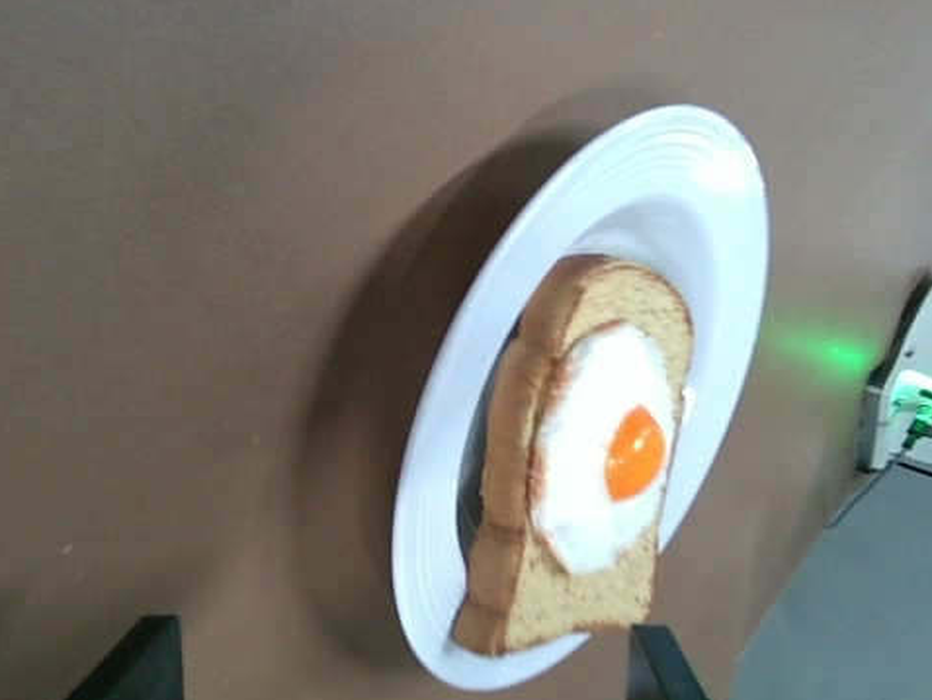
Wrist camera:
Determine the left-right offset of the plate @ (663, 194) from the fingertips. Measure in centimeters. Round it. Positive means right.
Answer: 8
To get the tool pointing straight at the fried egg @ (606, 429), which way do I go and by how much, in centimeters? Round it. Positive means right and down.
Answer: (6, -4)
Is the slice @ (522, 603) positioned less than 6 cm from the arm's fingertips?
Answer: no
How far past the fingertips, in the pointing direction, is the plate @ (663, 194), in centimeters? Round it.
Answer: 10
How far forward is the fried egg @ (606, 429), measured from the fingertips along where the gripper points, in centimeters? Round it.
Answer: 9
